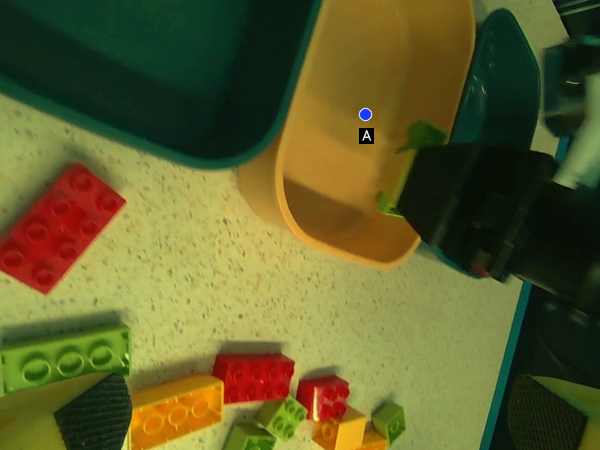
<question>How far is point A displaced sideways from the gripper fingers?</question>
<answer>The side offset from the fingertips to point A works out to 0.039 metres right.</answer>
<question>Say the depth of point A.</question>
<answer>The camera is separated from point A by 0.357 metres.</answer>
